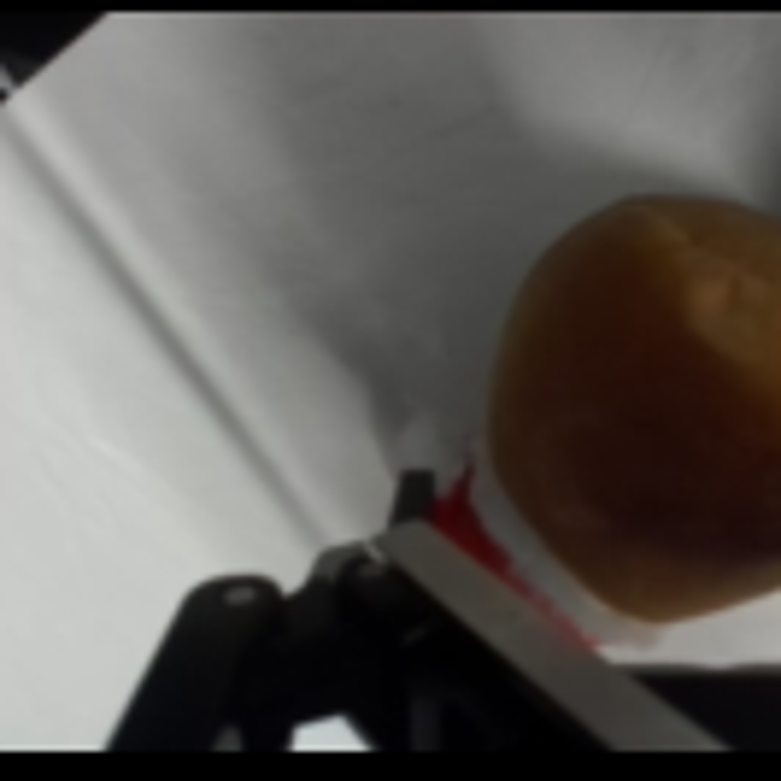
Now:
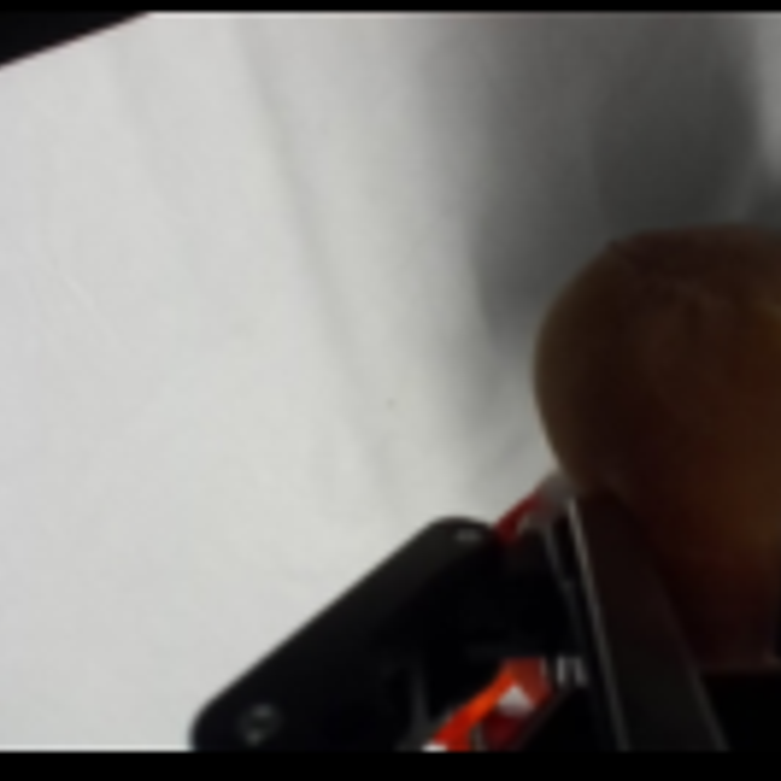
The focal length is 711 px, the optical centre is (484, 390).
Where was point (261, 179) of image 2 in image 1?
[323, 205]
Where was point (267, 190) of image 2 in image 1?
[337, 219]
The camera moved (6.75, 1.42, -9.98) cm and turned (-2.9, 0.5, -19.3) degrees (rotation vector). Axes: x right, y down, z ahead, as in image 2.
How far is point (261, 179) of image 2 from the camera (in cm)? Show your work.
Same point in image 1: (323, 205)
Lens distortion: small
With the camera's turn undone = (323, 205) rotated by (2.9, -0.5, 19.3) degrees = (391, 121)
Disparity in x = 391 − 261 = 130 px
Pixels from centre = 391 − 484 = -93 px
Depth = (focal length × move right − pixels from centre × move ahead) / disparity = (711 × 6.75 − (-93) × (-9.98)) / 130 = (4799.25 − 928.14) / 130 = 3871.11 / 130 = 29.8 cm
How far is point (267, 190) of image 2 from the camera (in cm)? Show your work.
Same point in image 1: (337, 219)
Lens distortion: small
With the camera's turn undone = (337, 219) rotated by (2.9, -0.5, 19.3) degrees = (400, 140)
Disparity in x = 400 − 267 = 133 px
Pixels from centre = 400 − 484 = -84 px
Depth = (focal length × move right − pixels from centre × move ahead) / disparity = (711 × 6.75 − (-84) × (-9.98)) / 133 = (4799.25 − 838.32) / 133 = 3960.93 / 133 = 29.8 cm
